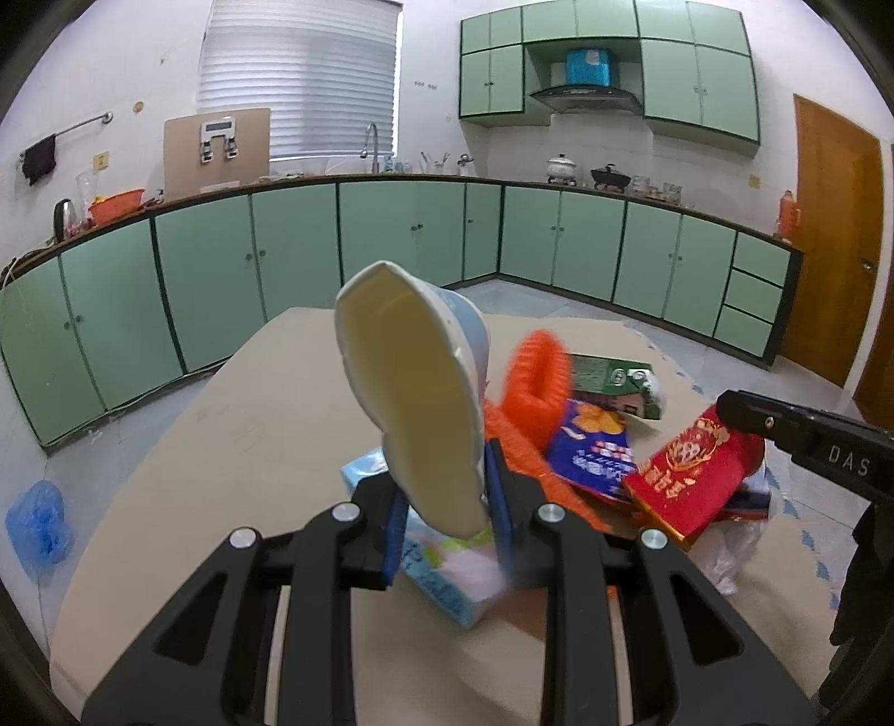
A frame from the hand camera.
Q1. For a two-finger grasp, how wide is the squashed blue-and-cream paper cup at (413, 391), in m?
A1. 0.029 m

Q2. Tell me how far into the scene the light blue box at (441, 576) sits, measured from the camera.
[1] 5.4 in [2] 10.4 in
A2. 1

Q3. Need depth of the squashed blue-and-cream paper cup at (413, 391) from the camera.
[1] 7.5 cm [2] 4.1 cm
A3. 1

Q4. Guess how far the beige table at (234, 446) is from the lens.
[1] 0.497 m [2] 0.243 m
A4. 2

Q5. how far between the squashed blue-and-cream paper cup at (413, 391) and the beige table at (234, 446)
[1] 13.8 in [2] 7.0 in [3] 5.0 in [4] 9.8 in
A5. 4

